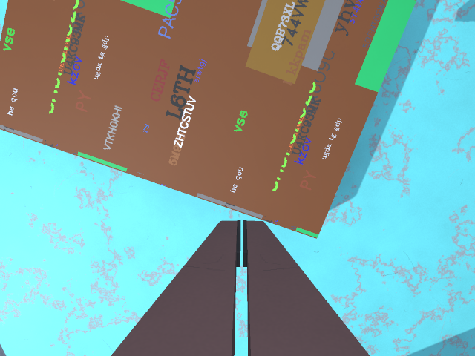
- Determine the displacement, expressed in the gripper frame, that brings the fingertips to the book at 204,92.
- 0.024 m left / 0.026 m up / 0.116 m forward
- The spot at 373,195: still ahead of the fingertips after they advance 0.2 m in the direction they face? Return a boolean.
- false
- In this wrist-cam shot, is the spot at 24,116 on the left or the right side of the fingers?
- left
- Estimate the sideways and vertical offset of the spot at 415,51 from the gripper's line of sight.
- 0.117 m right / 0.048 m up
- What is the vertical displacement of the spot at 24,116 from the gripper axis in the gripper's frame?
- 0.010 m up
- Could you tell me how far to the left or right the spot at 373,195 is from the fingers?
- 0.097 m right
